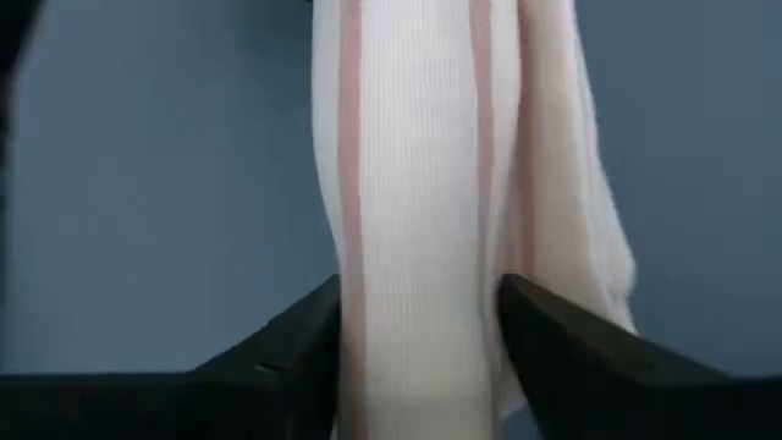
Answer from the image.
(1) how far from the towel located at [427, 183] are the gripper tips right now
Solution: 3.3 cm
